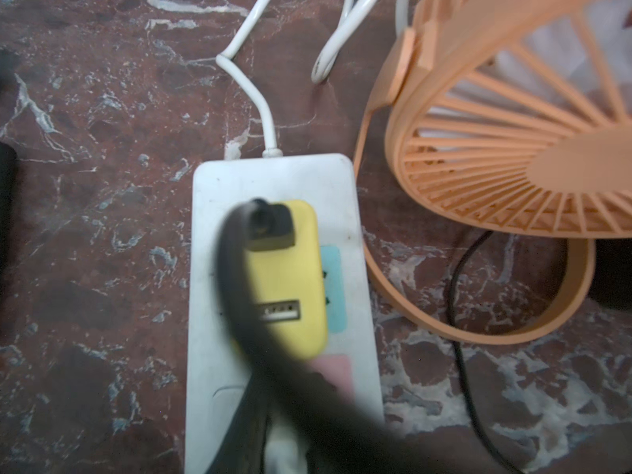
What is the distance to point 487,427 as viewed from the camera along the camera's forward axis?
14.7cm

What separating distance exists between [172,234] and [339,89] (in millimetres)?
144

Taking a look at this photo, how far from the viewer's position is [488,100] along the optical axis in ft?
0.28

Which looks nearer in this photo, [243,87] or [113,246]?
[113,246]

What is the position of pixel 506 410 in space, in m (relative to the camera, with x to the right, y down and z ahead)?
(0.097, 0.083, 0.150)

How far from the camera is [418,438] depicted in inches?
5.53

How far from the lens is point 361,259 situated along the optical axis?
0.12m

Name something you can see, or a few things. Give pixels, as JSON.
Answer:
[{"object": "rigid yellow plug", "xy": [294, 284]}]

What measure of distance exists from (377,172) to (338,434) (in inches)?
5.52

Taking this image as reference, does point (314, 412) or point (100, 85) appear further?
point (100, 85)

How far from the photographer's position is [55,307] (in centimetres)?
13.0

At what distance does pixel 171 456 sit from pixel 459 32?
0.19 meters

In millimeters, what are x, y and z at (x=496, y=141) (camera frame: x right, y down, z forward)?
(60, -30, 96)

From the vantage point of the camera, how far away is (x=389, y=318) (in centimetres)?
15.3

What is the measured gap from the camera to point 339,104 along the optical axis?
0.18 meters

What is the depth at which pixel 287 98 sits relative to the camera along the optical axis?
18.1 centimetres

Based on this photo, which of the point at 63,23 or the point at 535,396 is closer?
the point at 535,396

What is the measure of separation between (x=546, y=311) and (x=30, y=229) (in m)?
0.30
